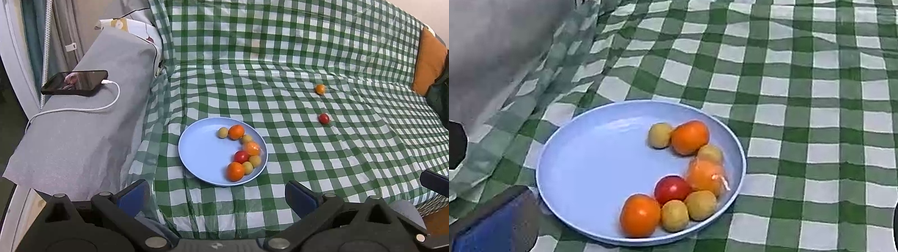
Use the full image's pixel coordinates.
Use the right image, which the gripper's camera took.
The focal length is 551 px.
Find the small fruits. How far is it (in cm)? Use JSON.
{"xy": [678, 185], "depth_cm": 48.3}
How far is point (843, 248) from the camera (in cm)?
44.3
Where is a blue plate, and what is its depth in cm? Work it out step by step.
Position in the image: (590, 168)
Edge pixels: (537, 181), (747, 164)
Apparent size = sqrt((747 - 537)^2 + (181 - 164)^2) = 211 px
True size: about 19.9 cm
Depth = focal length * true size / apparent size = 551 * 19.9 / 211 = 52.0 cm
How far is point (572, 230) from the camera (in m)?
0.46
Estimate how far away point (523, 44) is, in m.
0.67
